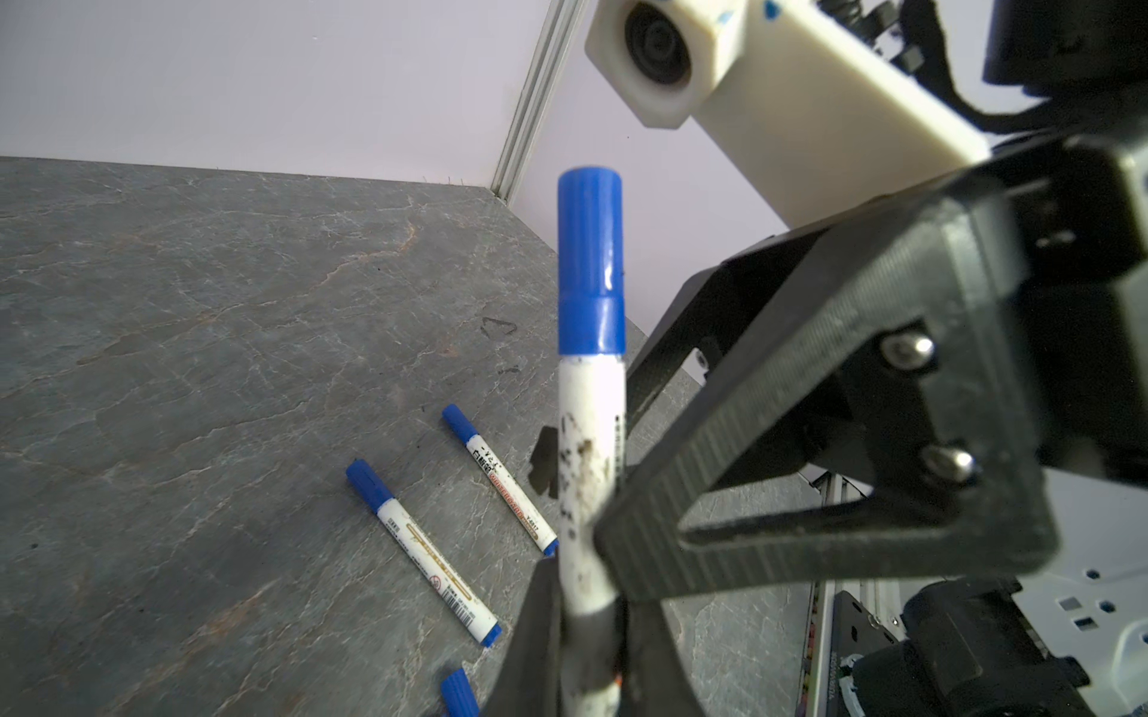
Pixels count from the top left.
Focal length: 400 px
[request] Thinking about the blue pen cap near (592, 305), would the glossy blue cap near (464, 429) need to go farther away from the camera or closer to the camera to end up in the same spot?
[reply] closer
[request] Looking at this image, is the blue pen cap near (592, 305) narrow enough for a gripper whose fingers open to 2.7 cm? Write 1 for yes and 0 for no.
[reply] 1
[request] In the image, should the glossy blue cap near (464, 429) move up or down to reach the blue pen cap near (592, 305)?
[reply] up
